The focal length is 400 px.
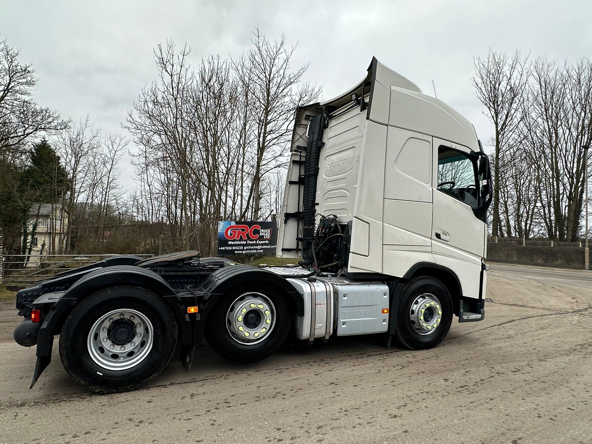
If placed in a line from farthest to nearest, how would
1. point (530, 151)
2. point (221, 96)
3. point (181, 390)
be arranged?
point (530, 151), point (221, 96), point (181, 390)

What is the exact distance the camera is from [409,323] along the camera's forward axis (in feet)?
18.1

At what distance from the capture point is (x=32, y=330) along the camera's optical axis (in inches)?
148

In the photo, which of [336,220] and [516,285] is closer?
[336,220]

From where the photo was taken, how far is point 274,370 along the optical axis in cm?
464

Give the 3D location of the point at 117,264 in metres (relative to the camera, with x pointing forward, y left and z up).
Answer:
(5.56, 2.49, -0.59)

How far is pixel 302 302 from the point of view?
4.81m

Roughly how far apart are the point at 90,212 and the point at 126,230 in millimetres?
11960

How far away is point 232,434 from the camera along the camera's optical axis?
3.06 m

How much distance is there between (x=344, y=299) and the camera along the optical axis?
5066 mm

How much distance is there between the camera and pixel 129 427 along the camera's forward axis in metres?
3.14

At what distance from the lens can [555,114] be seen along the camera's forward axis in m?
34.6

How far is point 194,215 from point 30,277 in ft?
25.5

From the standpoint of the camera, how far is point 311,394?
389cm

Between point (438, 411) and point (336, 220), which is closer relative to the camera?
point (438, 411)

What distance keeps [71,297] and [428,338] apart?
14.7 feet

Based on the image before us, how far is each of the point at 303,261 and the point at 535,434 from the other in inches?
163

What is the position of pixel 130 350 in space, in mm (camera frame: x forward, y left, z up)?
(3945, 1641, -1275)

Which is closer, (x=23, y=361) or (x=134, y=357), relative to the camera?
(x=134, y=357)

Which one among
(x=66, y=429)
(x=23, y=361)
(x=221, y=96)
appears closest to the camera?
(x=66, y=429)

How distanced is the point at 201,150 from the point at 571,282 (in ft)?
53.9

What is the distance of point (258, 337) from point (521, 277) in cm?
1625

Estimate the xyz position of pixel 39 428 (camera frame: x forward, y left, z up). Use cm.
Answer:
(308, 198, -160)
